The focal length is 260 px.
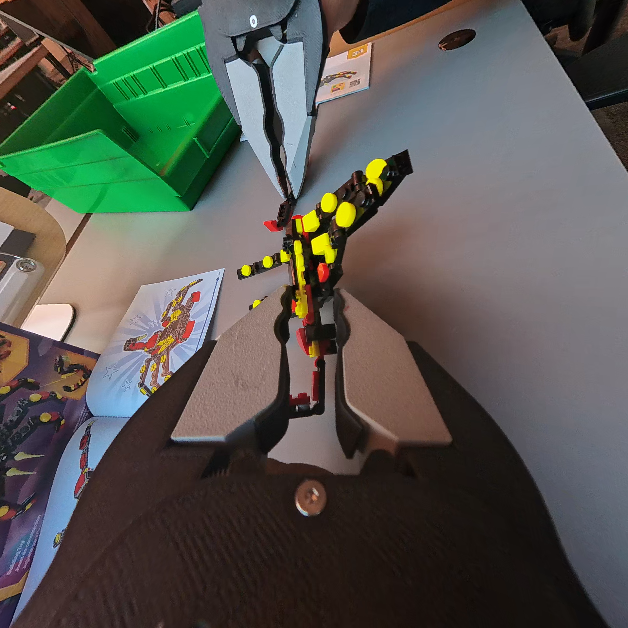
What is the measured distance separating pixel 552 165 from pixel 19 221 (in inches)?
17.44

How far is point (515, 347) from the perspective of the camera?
141 mm

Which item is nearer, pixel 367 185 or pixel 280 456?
pixel 367 185

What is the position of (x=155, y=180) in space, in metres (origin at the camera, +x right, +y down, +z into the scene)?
(-0.162, -0.136, 0.268)

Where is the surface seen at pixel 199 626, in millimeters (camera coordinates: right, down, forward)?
(-16, 44, 37)

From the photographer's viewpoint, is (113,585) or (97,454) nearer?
(113,585)

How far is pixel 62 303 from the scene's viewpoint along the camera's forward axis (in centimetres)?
31.8

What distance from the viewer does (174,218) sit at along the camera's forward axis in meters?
0.318

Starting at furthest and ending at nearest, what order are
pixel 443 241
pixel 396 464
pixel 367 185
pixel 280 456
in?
pixel 443 241
pixel 280 456
pixel 367 185
pixel 396 464

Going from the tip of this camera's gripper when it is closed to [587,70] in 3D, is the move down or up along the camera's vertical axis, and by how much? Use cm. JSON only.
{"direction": "up", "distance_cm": 23.5}

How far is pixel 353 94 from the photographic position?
11.91 inches

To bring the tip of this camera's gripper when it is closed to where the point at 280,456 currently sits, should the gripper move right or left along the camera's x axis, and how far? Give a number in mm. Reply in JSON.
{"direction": "left", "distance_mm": 19}

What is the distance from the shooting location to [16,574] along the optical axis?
6.60 inches

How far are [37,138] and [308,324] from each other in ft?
1.718

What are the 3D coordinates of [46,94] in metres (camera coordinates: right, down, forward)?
(-1.385, -1.137, 1.366)

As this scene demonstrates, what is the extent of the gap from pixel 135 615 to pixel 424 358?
8.4cm

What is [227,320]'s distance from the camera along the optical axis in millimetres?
218

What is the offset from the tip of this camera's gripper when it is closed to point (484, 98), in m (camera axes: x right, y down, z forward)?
(0.149, -0.173, 0.077)

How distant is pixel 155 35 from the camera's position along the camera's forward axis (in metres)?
0.331

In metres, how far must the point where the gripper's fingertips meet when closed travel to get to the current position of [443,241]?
0.101

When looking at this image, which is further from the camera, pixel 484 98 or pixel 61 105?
pixel 61 105

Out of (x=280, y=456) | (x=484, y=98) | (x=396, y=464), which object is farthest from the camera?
(x=484, y=98)

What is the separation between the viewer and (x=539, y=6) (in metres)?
0.729

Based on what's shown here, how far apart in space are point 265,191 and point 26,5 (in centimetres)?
72.2

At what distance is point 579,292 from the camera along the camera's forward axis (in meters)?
0.142

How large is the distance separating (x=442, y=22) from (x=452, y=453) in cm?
45.8

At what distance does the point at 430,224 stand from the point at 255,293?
0.145m
